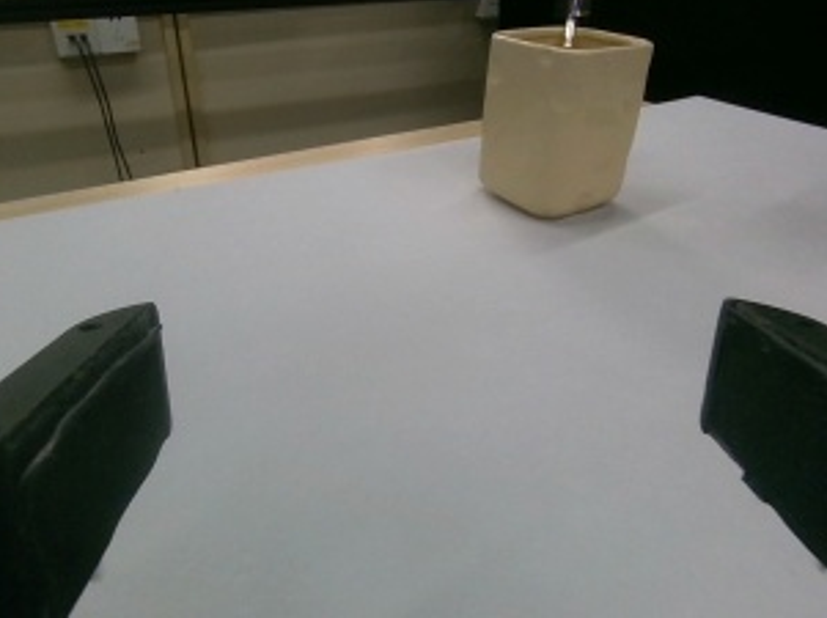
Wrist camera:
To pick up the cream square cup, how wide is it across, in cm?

Roughly 9.5 cm.

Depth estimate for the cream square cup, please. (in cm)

35.0 cm from the camera.

